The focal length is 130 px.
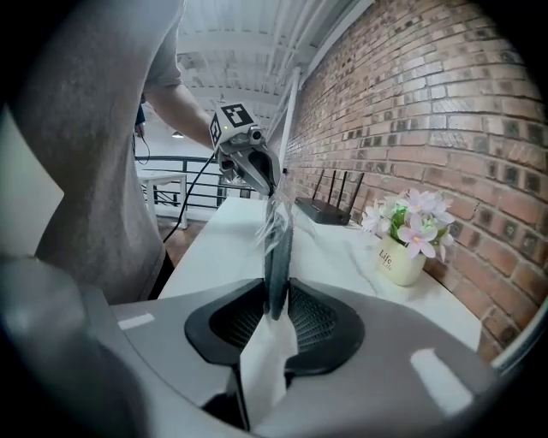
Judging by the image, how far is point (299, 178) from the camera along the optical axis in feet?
4.575

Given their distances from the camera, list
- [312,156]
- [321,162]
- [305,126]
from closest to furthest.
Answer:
[321,162] → [312,156] → [305,126]

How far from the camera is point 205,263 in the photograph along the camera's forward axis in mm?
197

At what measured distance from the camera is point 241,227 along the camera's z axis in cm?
34.3

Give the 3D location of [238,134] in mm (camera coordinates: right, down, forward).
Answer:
(-74, -157, 222)

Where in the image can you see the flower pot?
(401, 262)

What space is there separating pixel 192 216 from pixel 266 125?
158.99 inches

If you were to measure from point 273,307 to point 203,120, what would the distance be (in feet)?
1.258

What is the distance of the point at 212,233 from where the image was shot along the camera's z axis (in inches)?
11.37

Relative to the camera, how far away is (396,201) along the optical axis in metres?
0.211

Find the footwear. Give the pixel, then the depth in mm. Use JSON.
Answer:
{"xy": [278, 252], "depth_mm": 113}

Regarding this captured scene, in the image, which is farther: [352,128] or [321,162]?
[321,162]

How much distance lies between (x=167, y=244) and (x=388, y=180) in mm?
2000

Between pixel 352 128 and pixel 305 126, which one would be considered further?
pixel 305 126

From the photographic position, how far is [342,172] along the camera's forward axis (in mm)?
698

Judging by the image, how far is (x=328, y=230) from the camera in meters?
0.426

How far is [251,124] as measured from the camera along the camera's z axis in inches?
8.79

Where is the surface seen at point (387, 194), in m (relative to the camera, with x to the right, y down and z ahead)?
(0.432, -0.081, 0.410)

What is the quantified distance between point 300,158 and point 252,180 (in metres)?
1.335
